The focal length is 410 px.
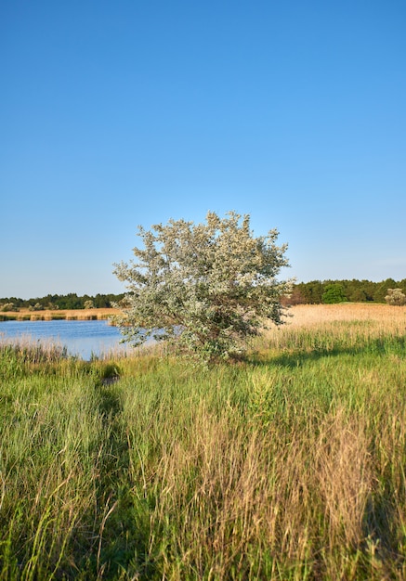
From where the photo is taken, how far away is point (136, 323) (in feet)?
28.5

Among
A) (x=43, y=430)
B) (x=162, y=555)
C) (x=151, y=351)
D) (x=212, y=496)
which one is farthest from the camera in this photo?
(x=151, y=351)

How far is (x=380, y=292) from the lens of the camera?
6050 centimetres

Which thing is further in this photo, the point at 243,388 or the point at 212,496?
the point at 243,388

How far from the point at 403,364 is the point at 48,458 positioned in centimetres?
673

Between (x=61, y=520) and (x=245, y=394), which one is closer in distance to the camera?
(x=61, y=520)

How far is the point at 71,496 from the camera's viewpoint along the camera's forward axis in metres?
3.16

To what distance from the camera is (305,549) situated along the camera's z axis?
2.49 meters

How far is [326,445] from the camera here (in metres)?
3.45

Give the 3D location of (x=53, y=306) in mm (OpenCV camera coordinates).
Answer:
(-24364, 2648, 66188)

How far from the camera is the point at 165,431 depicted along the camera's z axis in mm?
4246

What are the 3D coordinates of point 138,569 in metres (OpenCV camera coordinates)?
(-0.38, 1.66, 2.42)

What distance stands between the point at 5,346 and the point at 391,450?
1158 centimetres

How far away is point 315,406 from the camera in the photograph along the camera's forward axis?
4.93m

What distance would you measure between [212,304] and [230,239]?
4.69 feet

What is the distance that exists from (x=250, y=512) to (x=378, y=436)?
1.73m

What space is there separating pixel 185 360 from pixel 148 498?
17.8 ft

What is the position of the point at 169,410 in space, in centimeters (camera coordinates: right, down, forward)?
(-42, 150, 505)

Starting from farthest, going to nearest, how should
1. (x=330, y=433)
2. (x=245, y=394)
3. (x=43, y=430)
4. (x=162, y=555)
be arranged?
(x=245, y=394), (x=43, y=430), (x=330, y=433), (x=162, y=555)

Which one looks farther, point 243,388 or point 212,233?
point 212,233

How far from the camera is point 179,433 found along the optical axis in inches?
170

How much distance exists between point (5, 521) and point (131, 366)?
324 inches

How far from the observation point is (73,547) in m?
2.71
